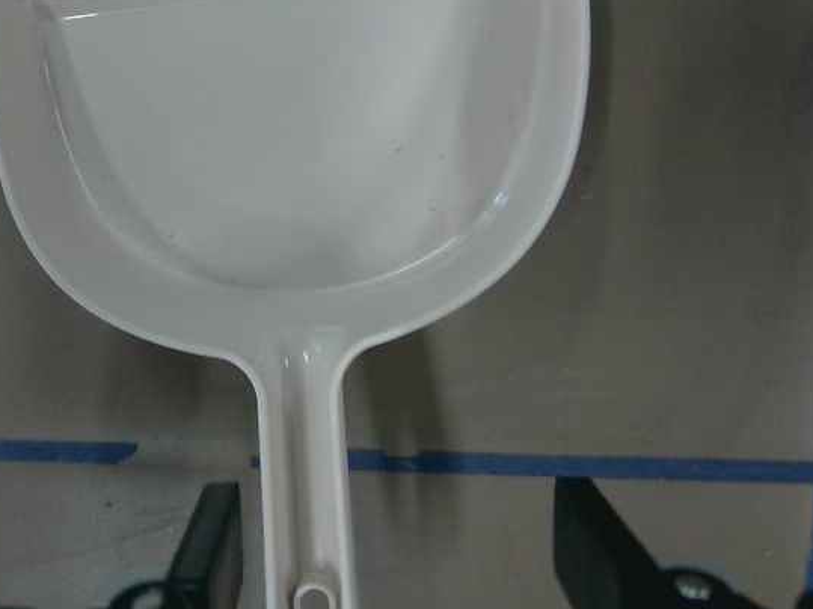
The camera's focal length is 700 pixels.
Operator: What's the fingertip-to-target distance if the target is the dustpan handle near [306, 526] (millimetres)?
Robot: About 94 millimetres
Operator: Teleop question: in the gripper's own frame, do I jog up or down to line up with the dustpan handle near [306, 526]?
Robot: Down
